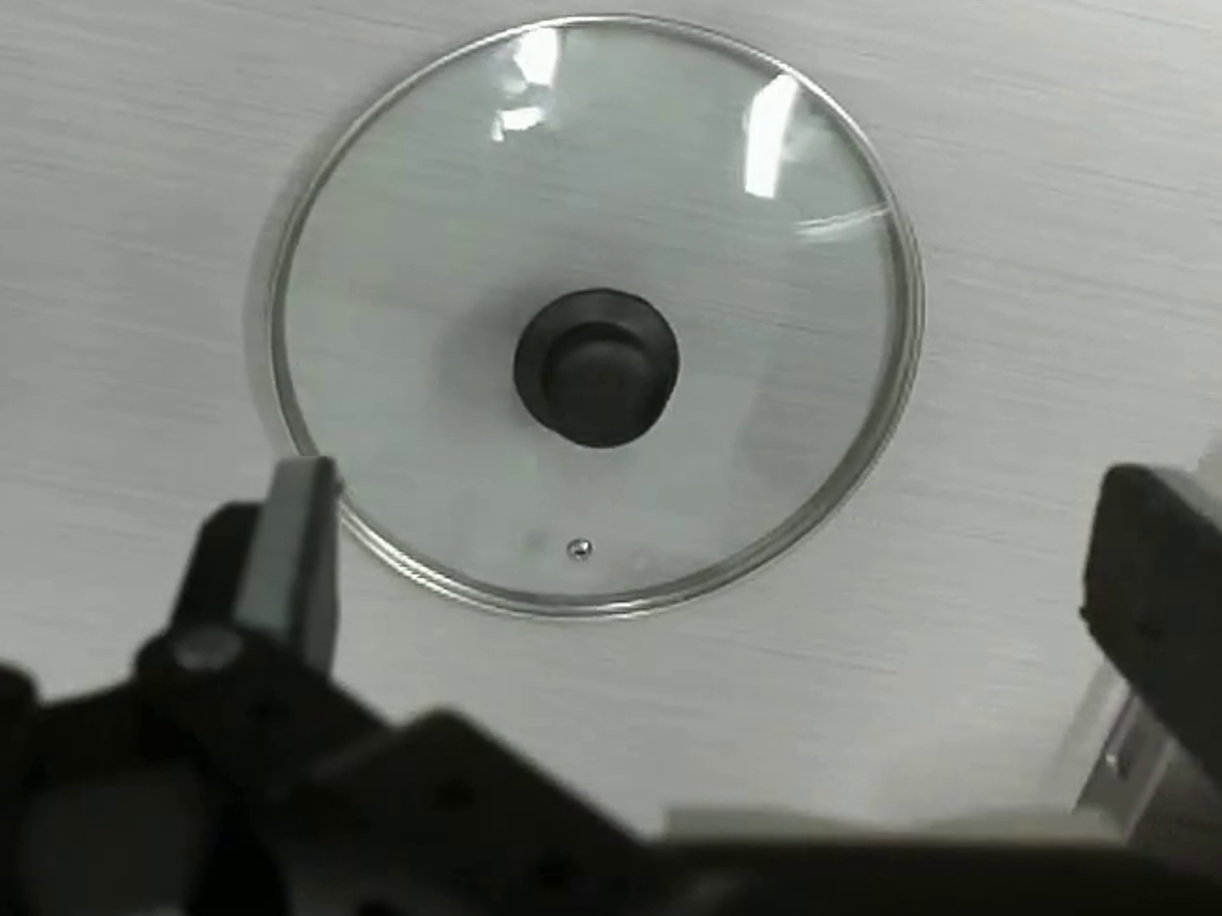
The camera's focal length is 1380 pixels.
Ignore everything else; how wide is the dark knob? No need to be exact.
6 cm wide.
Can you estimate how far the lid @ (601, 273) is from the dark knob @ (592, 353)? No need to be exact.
About 5 cm apart.
